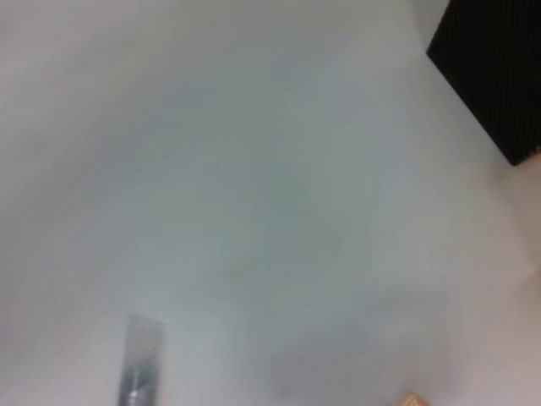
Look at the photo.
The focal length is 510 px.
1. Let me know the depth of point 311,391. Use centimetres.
21.1cm
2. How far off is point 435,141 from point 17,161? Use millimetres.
197mm
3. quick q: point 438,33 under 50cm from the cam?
Yes
